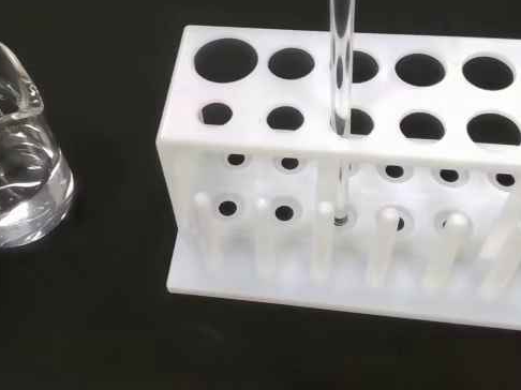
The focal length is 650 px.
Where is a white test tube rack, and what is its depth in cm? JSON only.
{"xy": [386, 186], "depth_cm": 35.1}
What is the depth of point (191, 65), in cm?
30.2
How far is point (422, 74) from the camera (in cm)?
29.4
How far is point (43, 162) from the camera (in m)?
0.335
